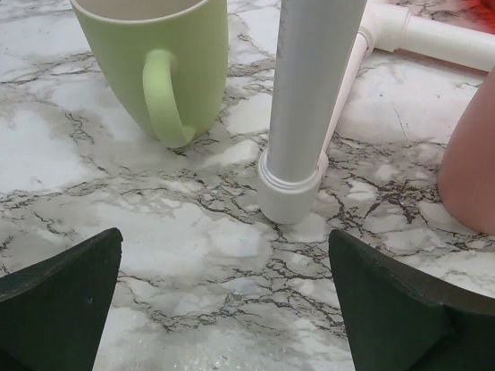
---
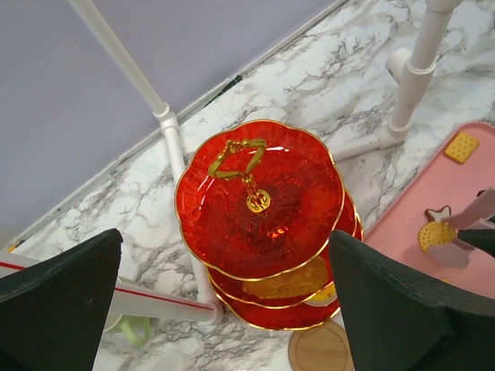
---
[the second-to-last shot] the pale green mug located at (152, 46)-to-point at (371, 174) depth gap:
6.8 cm
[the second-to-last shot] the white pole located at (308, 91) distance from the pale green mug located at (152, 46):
8.8 cm
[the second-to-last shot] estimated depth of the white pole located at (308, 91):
12.5 cm
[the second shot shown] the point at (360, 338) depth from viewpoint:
11.1 cm
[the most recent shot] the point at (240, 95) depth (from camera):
68.9 cm
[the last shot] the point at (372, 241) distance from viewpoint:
52.2 cm
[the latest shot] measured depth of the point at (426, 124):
58.1 cm
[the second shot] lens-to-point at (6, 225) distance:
65.7 cm
